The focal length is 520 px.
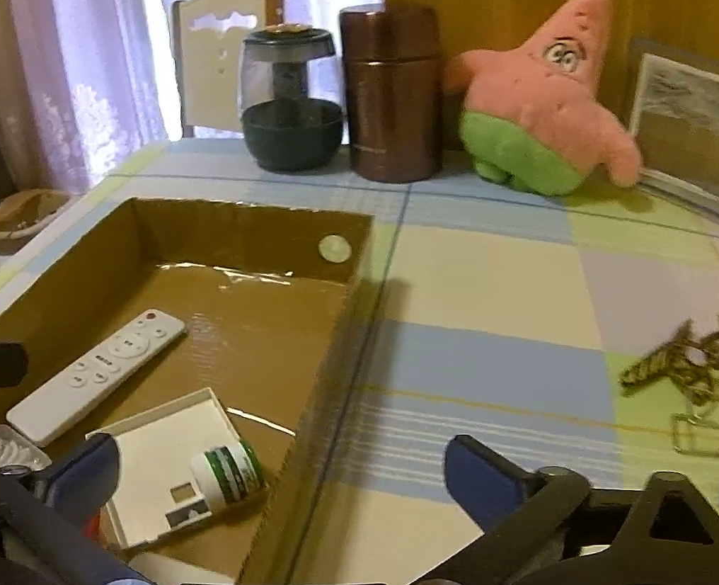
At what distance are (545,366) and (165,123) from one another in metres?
1.543

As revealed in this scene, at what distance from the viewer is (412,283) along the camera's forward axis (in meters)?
0.423

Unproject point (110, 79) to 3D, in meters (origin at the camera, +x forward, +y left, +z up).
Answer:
(1.506, 0.793, 0.714)

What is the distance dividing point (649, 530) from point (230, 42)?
4.420 feet

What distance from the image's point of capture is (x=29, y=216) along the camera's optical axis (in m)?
1.703

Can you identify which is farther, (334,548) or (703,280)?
(703,280)

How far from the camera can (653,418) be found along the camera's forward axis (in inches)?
11.78

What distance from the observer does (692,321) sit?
37.6 centimetres

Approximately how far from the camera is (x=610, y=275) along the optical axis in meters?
0.429

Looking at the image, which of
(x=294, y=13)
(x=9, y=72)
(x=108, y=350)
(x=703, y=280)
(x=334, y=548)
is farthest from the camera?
(x=9, y=72)

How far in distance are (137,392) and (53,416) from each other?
61 millimetres

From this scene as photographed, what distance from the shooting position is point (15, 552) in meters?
0.061

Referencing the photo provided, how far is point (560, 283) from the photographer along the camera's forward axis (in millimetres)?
420

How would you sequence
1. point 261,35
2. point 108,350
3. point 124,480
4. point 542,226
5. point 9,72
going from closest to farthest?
point 124,480 → point 108,350 → point 542,226 → point 261,35 → point 9,72

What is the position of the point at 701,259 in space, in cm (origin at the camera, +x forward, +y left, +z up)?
(44.7, -34.3, 3.5)

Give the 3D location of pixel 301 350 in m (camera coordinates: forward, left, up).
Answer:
(0.358, 0.039, -0.040)

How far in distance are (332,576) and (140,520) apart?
0.106 metres

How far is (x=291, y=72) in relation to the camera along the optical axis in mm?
557

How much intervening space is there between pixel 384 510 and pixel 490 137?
15.76 inches

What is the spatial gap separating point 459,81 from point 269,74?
8.36 inches

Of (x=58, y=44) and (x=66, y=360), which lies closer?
(x=66, y=360)

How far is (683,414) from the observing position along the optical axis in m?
0.299

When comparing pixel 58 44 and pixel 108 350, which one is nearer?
pixel 108 350
